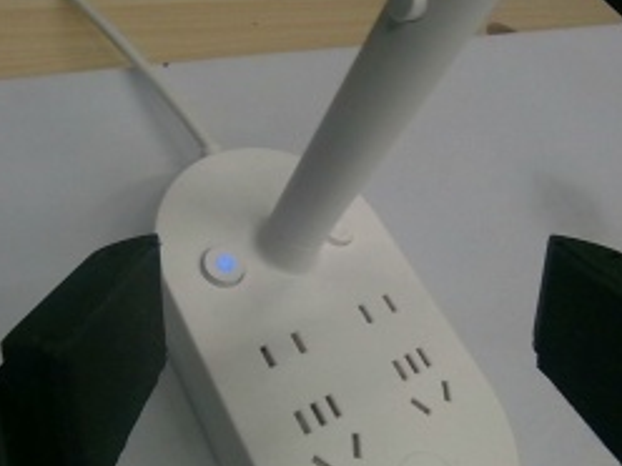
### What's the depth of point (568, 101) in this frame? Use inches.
Roughly 16.6 in

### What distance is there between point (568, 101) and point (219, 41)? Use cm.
Roughly 26.9 cm

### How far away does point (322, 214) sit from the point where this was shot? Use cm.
Roughly 17.8 cm

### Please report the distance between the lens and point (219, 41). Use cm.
Roughly 34.3 cm

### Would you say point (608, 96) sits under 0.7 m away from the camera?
Yes

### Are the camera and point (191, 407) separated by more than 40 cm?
No

